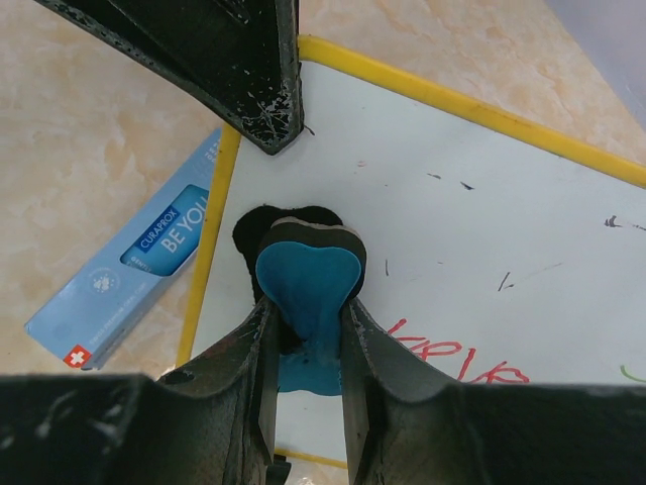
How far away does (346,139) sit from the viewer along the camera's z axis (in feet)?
0.398

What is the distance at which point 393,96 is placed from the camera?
0.371ft

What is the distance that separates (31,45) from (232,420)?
319 millimetres

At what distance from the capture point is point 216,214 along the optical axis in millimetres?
136

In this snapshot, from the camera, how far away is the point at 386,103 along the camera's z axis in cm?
11.4

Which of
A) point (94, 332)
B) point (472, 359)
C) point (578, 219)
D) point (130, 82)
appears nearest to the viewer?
point (578, 219)

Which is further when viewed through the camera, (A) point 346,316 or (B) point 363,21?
(B) point 363,21

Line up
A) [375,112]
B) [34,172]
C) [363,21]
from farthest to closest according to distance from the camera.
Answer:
[363,21] → [34,172] → [375,112]

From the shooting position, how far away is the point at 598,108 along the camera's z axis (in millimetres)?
399

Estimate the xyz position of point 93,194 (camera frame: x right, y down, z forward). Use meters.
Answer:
(-0.149, -0.033, 0.255)

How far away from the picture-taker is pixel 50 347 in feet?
0.657

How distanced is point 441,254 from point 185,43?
0.103 metres

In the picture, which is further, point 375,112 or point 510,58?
point 510,58

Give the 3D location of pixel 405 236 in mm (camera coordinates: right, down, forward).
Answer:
(29, -3, 139)

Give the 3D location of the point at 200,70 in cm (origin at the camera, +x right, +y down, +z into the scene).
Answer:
(-3.1, -4.4, 10.0)

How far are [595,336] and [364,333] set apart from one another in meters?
0.129

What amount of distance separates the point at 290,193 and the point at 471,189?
6.0cm

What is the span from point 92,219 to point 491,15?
407 mm

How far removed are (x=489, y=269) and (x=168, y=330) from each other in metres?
0.193

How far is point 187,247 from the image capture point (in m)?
0.243

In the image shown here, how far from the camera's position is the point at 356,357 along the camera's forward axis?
9.1 centimetres

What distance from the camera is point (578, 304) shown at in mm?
159

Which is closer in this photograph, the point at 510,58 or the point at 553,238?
the point at 553,238
